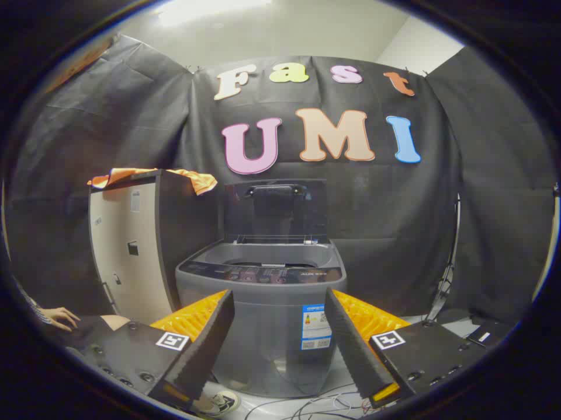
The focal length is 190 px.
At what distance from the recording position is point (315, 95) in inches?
30.34

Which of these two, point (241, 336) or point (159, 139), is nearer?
point (241, 336)

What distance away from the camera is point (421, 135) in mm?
703

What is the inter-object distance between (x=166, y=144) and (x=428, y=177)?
1.270 metres

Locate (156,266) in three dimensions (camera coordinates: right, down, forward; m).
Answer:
(-0.296, 0.149, 0.368)

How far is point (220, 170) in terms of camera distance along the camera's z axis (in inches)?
33.92

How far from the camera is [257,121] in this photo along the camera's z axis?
2.655 feet

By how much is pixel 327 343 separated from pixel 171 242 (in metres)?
0.454

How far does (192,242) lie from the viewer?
497 millimetres

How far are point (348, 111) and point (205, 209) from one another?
779 millimetres

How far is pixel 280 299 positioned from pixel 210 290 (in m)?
0.142

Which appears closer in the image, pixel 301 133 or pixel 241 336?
pixel 241 336

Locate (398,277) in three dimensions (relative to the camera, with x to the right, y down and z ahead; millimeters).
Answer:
(561, 361, 729)

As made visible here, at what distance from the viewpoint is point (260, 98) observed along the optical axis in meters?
0.815

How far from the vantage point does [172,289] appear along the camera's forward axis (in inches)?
14.62

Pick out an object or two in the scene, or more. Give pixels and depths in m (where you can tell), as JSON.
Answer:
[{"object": "stand leg", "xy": [446, 274]}, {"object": "grey top-loading washing machine", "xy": [263, 315], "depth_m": 0.315}, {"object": "shoe", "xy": [218, 402]}, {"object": "orange garment", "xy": [203, 183], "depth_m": 0.533}, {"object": "tall cabinet", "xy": [131, 245], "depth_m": 0.379}]

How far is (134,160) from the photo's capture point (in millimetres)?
635
